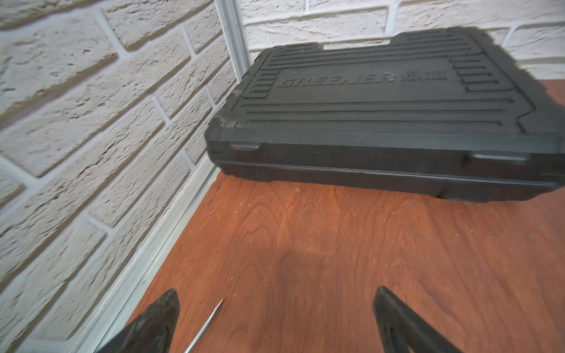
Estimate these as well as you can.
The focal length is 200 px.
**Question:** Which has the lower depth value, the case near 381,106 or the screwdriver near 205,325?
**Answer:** The screwdriver.

